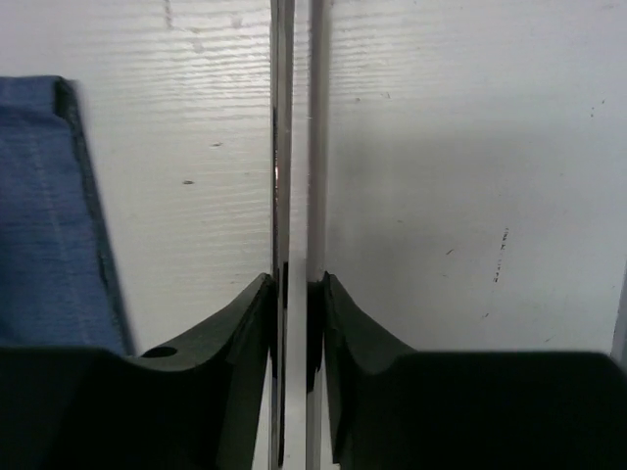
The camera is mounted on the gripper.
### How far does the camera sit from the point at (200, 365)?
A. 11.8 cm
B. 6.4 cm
B

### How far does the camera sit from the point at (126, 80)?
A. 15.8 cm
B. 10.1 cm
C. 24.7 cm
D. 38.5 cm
A

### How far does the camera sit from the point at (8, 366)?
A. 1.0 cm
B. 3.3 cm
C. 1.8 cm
B

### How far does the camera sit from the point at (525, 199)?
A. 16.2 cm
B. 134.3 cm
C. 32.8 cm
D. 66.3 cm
A

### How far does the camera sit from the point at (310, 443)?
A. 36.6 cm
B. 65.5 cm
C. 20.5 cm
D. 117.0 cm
C

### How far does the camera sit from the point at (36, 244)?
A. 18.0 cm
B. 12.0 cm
A

